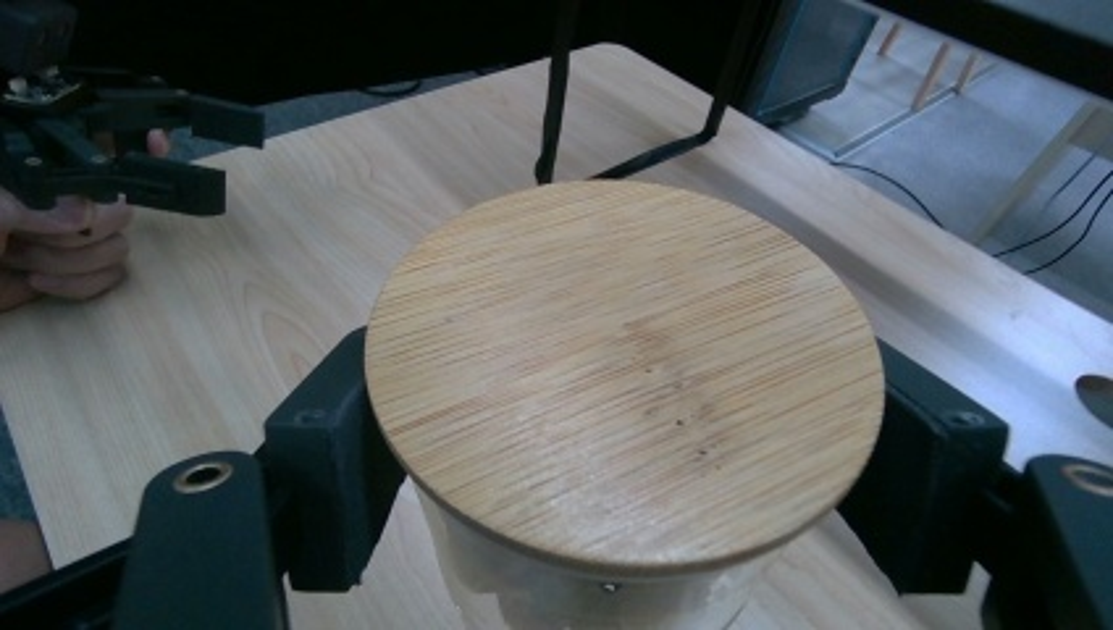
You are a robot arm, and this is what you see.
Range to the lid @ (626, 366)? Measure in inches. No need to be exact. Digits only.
3
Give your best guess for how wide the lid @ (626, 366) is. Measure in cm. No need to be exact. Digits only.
7
